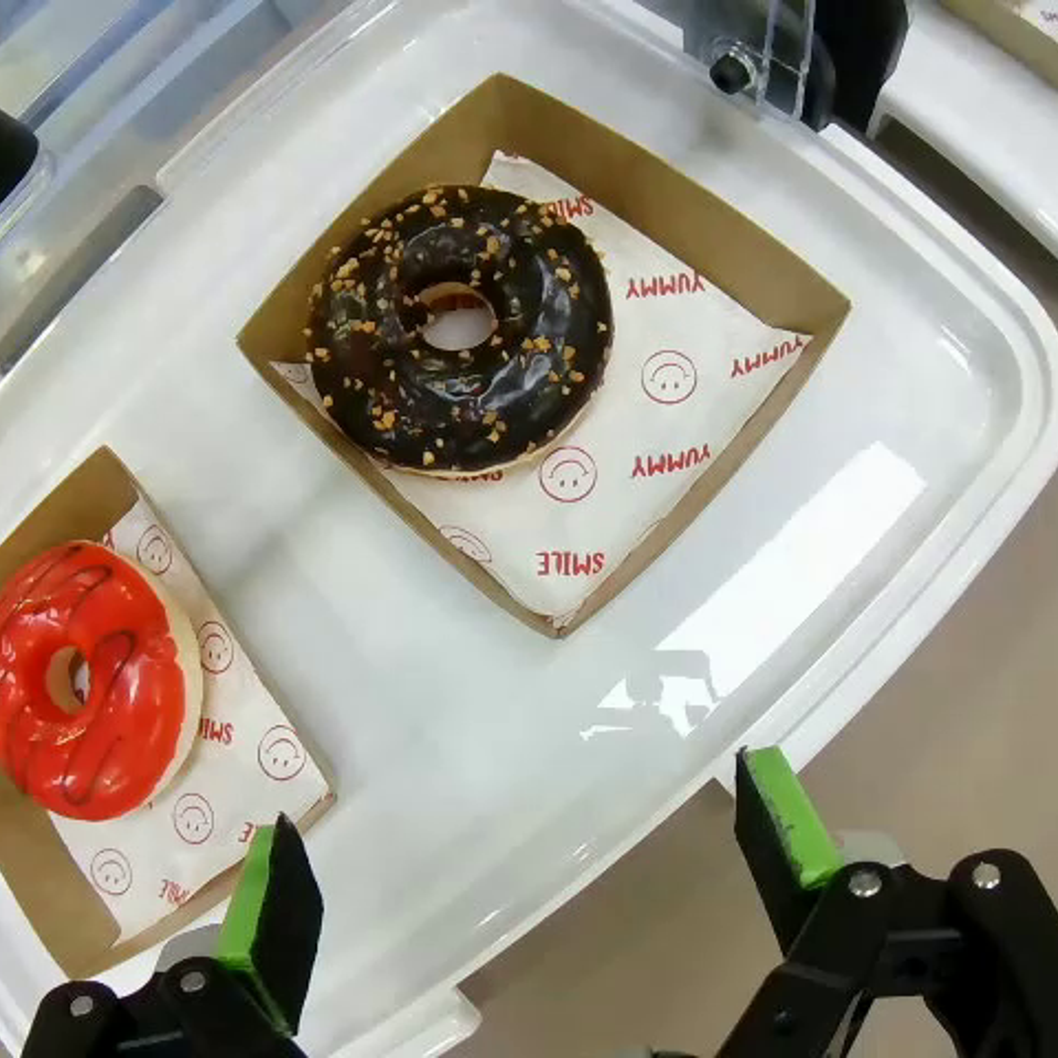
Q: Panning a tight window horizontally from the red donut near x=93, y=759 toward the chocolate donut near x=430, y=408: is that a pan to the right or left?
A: Right
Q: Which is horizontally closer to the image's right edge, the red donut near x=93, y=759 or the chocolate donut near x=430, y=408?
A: The chocolate donut
